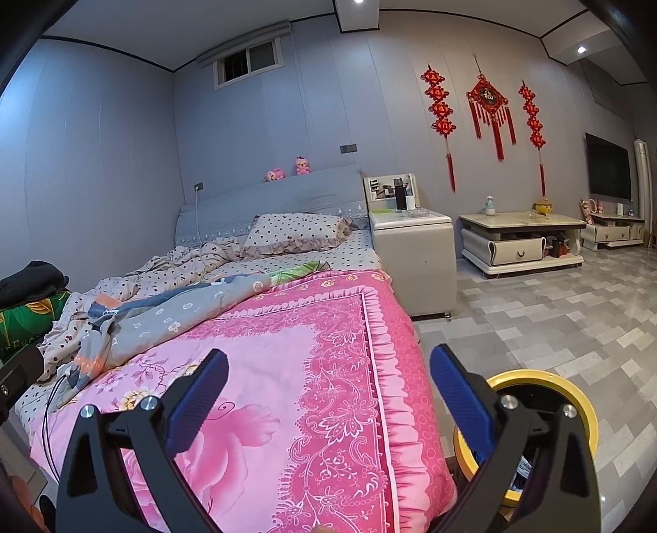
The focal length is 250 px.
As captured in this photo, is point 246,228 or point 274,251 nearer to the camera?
point 274,251

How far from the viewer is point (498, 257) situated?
1.71 meters

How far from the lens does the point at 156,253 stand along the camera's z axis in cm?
208.2

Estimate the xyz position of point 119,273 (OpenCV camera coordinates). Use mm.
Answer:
(-1754, -53, 1588)

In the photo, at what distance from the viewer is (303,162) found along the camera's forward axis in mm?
2271

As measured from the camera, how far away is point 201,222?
2.33 m

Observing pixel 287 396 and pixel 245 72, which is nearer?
pixel 287 396

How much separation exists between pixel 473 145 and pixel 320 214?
1.75 m

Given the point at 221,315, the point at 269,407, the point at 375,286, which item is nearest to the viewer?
the point at 269,407

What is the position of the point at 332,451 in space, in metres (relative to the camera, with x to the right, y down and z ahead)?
(0.005, 0.214, 0.262)

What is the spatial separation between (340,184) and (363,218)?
0.37 meters

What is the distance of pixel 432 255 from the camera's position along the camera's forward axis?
4.275 ft

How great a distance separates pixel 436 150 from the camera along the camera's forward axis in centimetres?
209.5

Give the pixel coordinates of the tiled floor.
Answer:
(554, 308)

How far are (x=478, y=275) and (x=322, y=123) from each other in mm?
2046

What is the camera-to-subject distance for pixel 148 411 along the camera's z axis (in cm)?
6.1

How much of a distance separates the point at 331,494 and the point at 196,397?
22.6 cm

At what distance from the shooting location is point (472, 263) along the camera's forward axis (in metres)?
2.19
